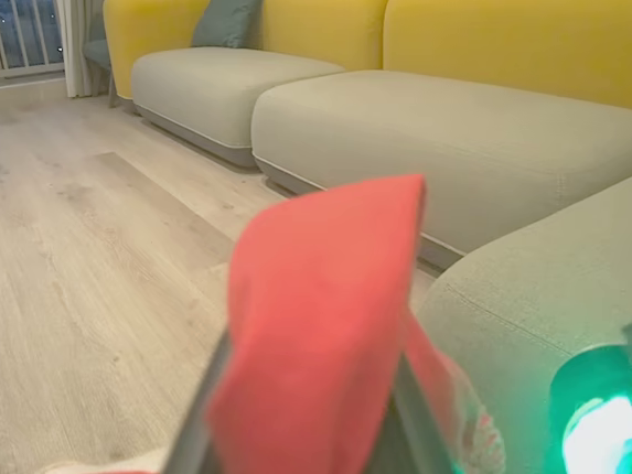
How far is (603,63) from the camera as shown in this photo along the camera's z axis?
1.354m

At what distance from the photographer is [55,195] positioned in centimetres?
191.7

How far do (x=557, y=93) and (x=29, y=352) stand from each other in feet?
4.829

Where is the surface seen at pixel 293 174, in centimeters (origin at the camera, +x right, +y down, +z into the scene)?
(-7.3, -20.0, 170.7)

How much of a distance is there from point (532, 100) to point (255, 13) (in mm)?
1676

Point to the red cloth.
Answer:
(316, 361)

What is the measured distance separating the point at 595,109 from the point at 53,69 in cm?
345.6

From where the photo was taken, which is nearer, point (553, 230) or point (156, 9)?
point (553, 230)

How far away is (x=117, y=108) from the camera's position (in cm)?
309.0

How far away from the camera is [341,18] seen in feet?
7.034

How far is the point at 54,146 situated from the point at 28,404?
5.856 feet

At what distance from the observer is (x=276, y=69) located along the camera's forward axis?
1978 millimetres

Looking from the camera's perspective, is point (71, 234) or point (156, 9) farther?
point (156, 9)

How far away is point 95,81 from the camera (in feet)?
11.367

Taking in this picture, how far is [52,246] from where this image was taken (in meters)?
1.568

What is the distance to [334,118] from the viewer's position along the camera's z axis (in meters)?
1.460

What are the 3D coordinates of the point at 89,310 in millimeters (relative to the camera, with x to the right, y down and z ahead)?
(-520, 165, 1269)

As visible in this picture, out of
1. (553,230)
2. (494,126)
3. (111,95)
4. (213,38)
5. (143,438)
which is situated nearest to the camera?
(553,230)
